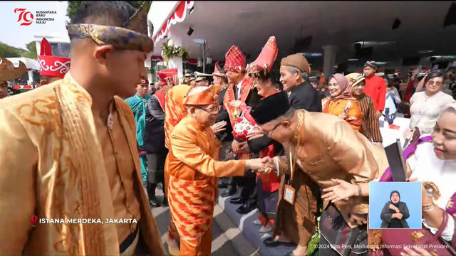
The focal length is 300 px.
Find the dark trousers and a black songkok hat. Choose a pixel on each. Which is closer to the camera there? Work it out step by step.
Dark trousers: at (155, 172), depth ≈ 384.1 cm
Black songkok hat: at (271, 108), depth ≈ 163.1 cm
Compare the depths: 163.1 < 384.1
Closer to the camera: black songkok hat
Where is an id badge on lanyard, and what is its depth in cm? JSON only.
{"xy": [288, 186], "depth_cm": 205.1}
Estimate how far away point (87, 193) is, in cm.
115.3
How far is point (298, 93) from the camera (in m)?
2.142
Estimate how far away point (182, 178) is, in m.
2.287
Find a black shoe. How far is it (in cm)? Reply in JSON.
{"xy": [276, 243], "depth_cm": 257.1}
